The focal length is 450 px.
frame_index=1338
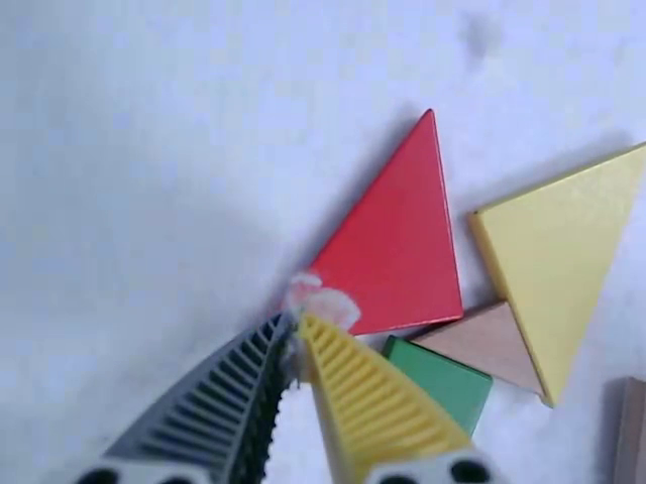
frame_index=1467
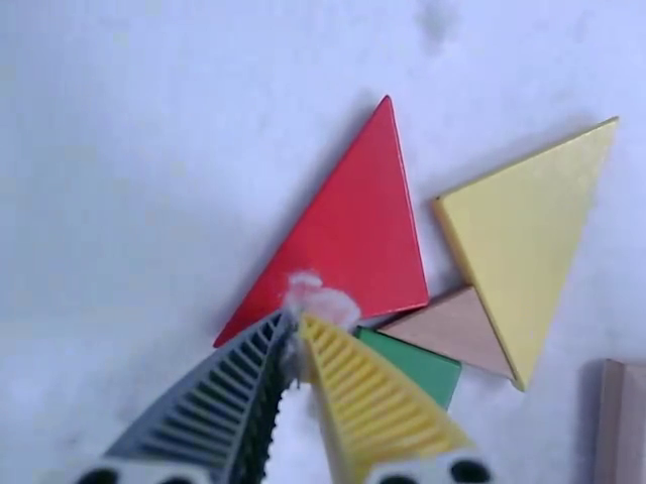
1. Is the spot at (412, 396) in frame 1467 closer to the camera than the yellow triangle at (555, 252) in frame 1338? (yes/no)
Yes.
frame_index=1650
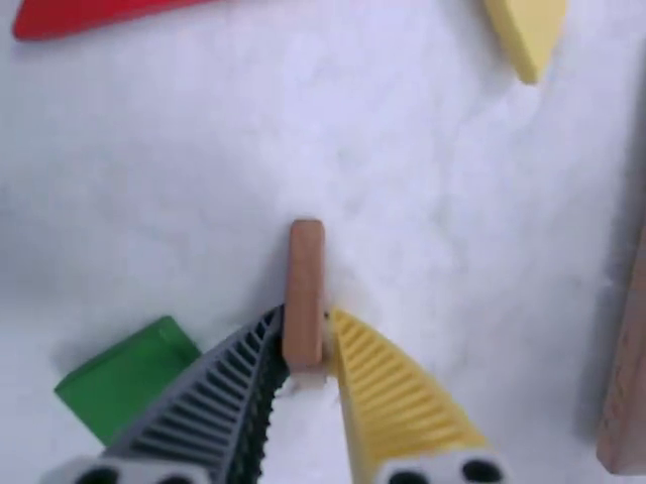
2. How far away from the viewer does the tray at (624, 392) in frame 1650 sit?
~4.8 inches.
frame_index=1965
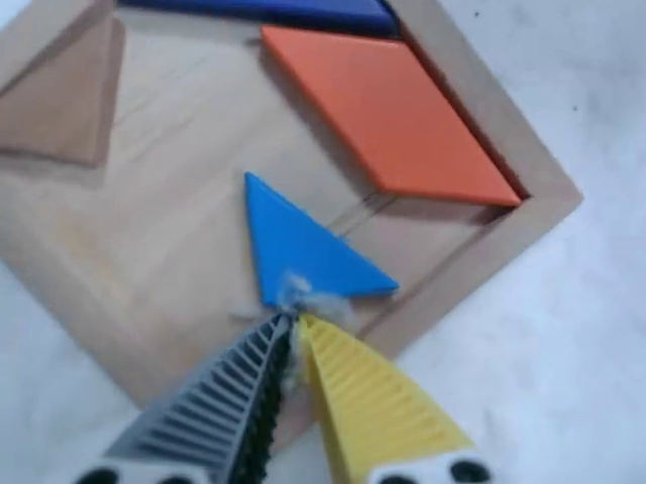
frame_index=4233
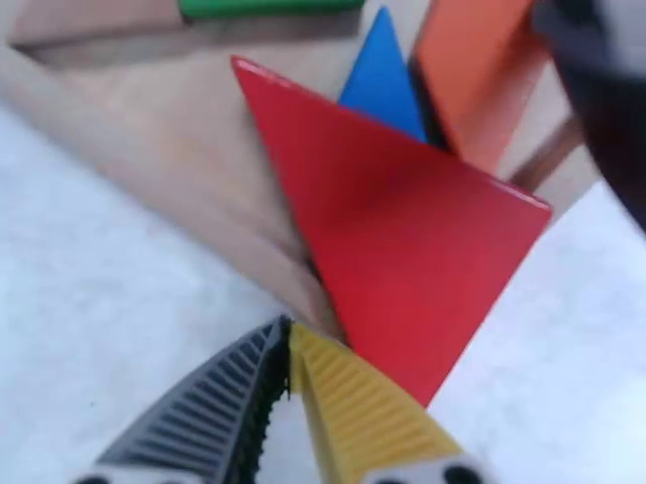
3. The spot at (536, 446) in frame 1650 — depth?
~5.4 inches.
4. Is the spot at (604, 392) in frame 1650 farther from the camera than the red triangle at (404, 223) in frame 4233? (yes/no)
Yes.
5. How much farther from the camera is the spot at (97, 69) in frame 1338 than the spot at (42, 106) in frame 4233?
1.6 inches.
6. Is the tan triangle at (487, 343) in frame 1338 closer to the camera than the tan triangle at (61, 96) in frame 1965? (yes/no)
No.
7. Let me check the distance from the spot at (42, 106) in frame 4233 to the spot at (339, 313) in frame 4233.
~3.3 inches.
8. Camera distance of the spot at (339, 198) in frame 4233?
~4.0 inches.
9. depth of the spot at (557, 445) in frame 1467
~6.0 inches.
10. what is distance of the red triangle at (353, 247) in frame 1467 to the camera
~5.5 inches.
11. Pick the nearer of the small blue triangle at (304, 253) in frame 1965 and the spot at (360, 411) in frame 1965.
The spot at (360, 411) in frame 1965.
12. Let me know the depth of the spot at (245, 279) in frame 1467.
~5.7 inches.
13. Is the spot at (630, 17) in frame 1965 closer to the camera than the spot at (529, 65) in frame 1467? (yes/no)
Yes.
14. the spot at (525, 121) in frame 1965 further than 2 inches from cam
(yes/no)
Yes.
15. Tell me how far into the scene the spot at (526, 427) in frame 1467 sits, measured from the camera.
~6.0 inches.
